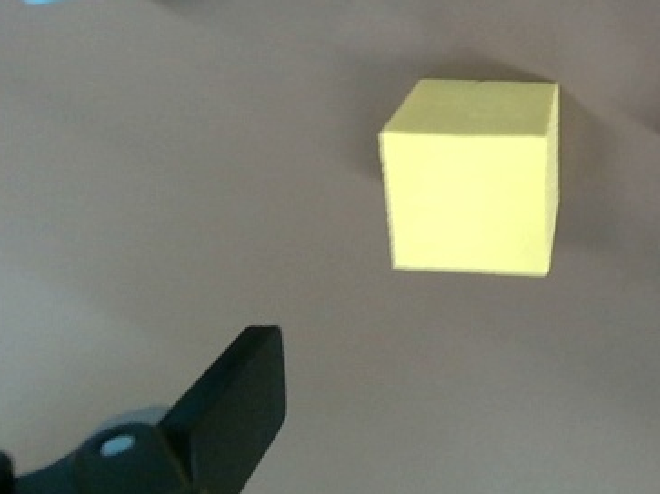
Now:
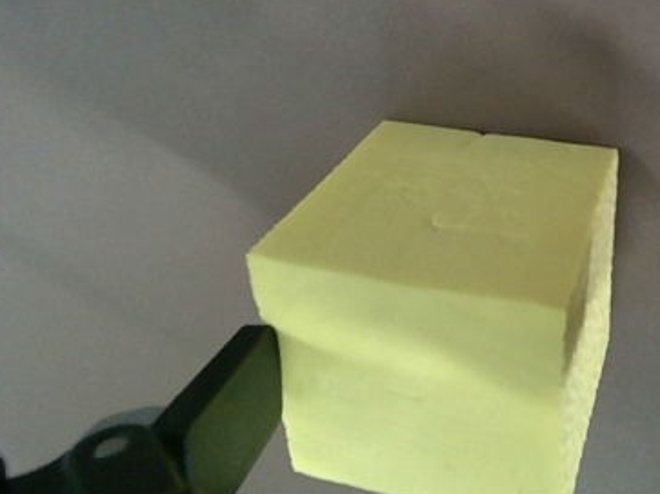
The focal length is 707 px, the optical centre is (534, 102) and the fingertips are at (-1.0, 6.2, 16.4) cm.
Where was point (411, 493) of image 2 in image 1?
[464, 263]
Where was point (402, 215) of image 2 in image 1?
[453, 114]
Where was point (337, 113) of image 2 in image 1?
[393, 75]
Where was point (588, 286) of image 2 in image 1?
[551, 140]
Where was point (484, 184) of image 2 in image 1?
[491, 100]
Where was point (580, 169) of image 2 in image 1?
[540, 91]
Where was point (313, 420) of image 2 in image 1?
[411, 224]
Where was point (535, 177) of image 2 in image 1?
[516, 95]
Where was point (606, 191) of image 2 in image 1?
[550, 105]
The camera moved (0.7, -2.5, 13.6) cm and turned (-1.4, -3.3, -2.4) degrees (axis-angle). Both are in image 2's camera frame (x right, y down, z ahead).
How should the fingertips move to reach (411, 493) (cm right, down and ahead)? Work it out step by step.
Same point in image 1: (464, 263)
Lens distortion: small
Without the rotation = (464, 263) rotated by (1.4, 3.3, 2.4) degrees = (499, 242)
Disparity in y = 242 - 493 = -251 px
Pixels from centre = 242 - 102 = 140 px
Depth = (focal length * move down - pixels from centre * move ahead) / disparity = (707 * (-2.5) - 140 * 13.6) / (-251) = (-1767.5 - 1904) / (-251) = -3671.5 / (-251) = 14.6 cm
Right of the camera = (x - centre x) * depth / focal length = (411 - 534) * 14.6 / 707 = -2.5 cm
Down from the camera = (y - centre y) * depth / focal length = (493 - 102) * 14.6 / 707 = 8.1 cm
From the fingertips = (right, down, depth) - fingertips = (-2.5, 8.1, 14.6) - (-1.0, 6.2, 16.4) = (-1.5, 1.9, -1.8) cm
Would the fingertips close on that exact spot? maybe
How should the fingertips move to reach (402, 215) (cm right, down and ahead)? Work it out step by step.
Same point in image 1: (453, 114)
Lens distortion: small
Without the rotation = (453, 114) rotated by (1.4, 3.3, 2.4) degrees = (494, 94)
Disparity in y = 94 - 215 = -121 px
Pixels from centre = 94 - 102 = -8 px
Depth = (focal length * move down - pixels from centre * move ahead) / disparity = (707 * (-2.5) - (-8) * 13.6) / (-121) = (-1767.5 - (-108.8)) / (-121) = -1658.7 / (-121) = 13.7 cm
Right of the camera = (x - centre x) * depth / focal length = (402 - 534) * 13.7 / 707 = -2.6 cm
Down from the camera = (y - centre y) * depth / focal length = (215 - 102) * 13.7 / 707 = 2.2 cm
From the fingertips = (right, down, depth) - fingertips = (-2.6, 2.2, 13.7) - (-1.0, 6.2, 16.4) = (-1.6, -4.0, -2.7) cm
Would the fingertips close on that exact spot? no
